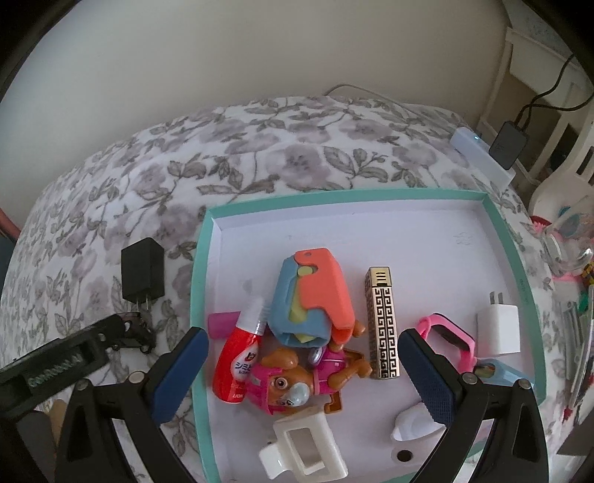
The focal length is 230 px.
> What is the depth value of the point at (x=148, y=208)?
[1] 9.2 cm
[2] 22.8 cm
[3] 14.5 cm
2
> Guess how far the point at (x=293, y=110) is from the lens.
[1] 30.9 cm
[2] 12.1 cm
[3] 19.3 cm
1
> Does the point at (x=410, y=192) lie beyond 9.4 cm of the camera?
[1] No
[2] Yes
2
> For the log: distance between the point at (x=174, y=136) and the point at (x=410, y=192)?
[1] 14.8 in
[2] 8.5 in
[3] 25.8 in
1
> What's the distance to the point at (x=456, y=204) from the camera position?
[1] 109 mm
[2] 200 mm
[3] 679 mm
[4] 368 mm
2
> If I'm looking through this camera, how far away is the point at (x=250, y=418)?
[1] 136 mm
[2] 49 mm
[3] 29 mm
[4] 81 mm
1
